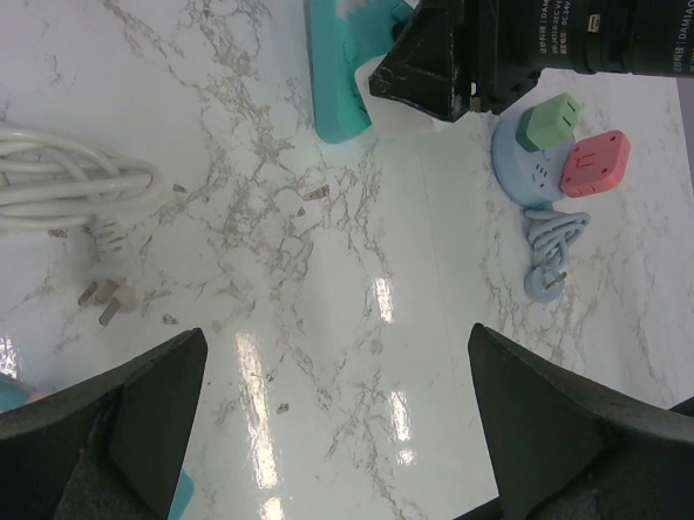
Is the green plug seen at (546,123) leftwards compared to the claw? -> no
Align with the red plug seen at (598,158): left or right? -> right
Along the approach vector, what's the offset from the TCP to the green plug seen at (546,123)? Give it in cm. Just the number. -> 29.6
